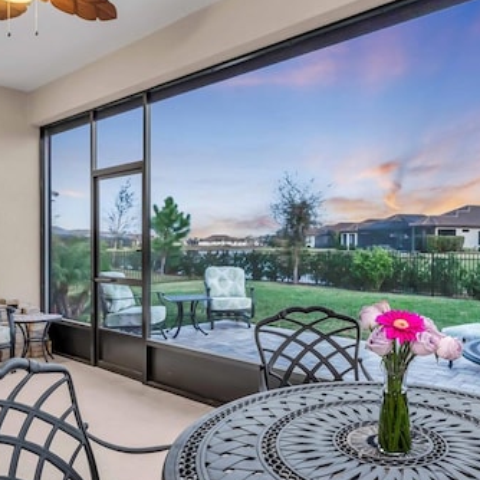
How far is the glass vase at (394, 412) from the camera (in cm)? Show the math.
Endpoints: (395, 373), (394, 455)
Physical size ~ 21.3 cm
Apparent size = sqrt((395 - 394)**2 + (455 - 373)**2) = 82 px
Focal length ~ 470 px
Distance = focal length * physical size / apparent size = 470 * 21.3 / 82 = 122.1 cm
